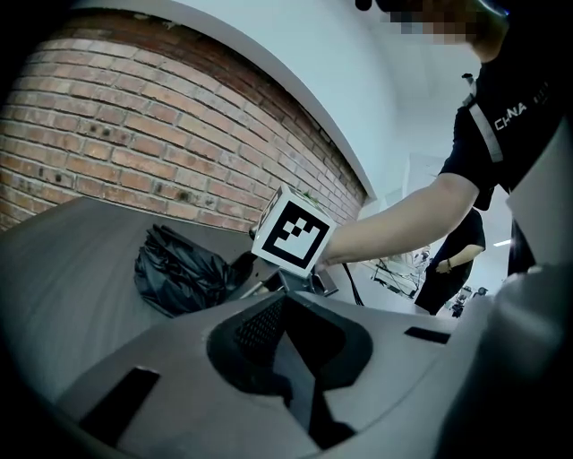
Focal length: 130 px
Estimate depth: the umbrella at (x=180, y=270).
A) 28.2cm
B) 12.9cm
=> B) 12.9cm
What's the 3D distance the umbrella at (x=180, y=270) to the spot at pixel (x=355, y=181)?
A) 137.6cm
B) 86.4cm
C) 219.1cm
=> A) 137.6cm
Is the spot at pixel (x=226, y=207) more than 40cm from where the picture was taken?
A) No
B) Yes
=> B) Yes
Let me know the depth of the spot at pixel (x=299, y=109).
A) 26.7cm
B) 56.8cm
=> B) 56.8cm
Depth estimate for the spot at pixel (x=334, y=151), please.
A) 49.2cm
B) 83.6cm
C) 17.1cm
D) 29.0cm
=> B) 83.6cm
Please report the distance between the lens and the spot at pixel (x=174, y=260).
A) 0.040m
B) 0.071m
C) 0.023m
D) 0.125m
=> D) 0.125m
